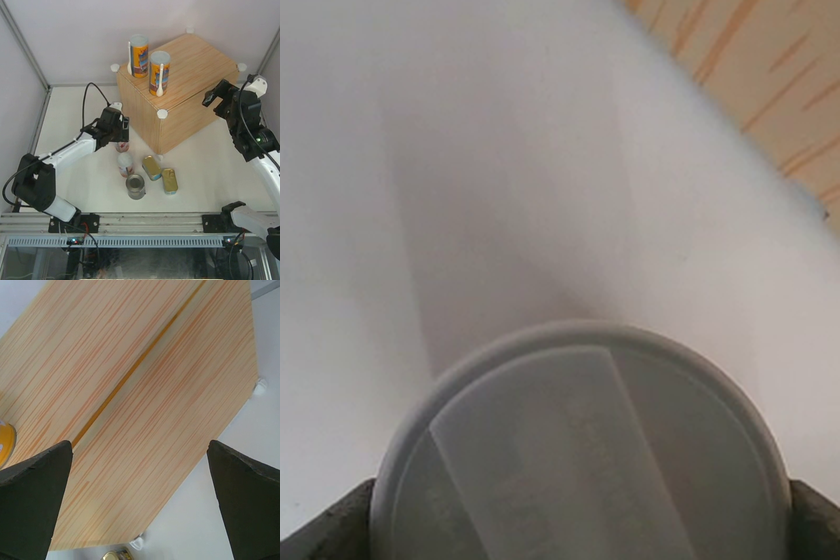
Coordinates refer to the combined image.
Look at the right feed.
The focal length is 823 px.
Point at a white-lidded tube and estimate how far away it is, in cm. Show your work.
Pixel: (550, 424)
Edge pixels: (371, 532), (788, 532)
Size in pixels = 788 - 371 = 417 px
Physical size ≈ 6.5 cm
Distance from the camera = focal length × physical size / size in pixels = 823 × 6.5 / 417 = 12.8 cm
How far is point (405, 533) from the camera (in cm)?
12.4
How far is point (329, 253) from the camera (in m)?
0.23
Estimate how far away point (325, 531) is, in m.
0.12
